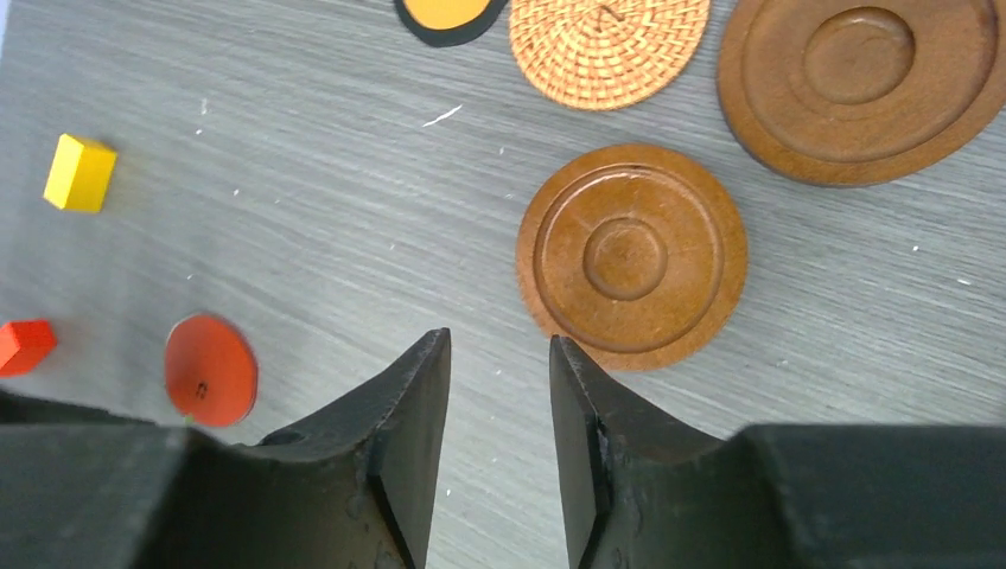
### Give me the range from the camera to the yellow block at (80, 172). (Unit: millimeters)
369 millimeters

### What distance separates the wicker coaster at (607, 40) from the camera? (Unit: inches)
9.9 inches

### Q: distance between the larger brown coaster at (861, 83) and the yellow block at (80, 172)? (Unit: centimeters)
48.6 centimeters

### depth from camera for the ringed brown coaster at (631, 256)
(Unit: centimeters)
25.1 centimeters

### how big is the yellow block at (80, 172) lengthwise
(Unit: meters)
0.054 meters

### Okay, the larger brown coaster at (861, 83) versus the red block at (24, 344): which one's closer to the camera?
the larger brown coaster

